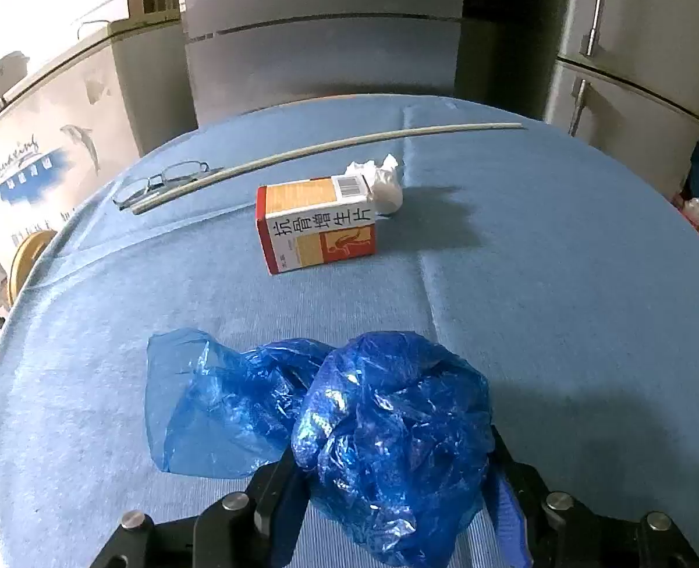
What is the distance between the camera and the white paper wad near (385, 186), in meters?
0.289 m

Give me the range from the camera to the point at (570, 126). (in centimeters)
68.0 cm

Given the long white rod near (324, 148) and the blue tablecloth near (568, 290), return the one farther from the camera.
the long white rod

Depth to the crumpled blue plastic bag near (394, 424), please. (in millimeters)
87 mm

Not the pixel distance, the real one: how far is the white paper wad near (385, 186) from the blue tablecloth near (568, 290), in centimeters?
16.9 cm

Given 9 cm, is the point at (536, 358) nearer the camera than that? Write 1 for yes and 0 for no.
0

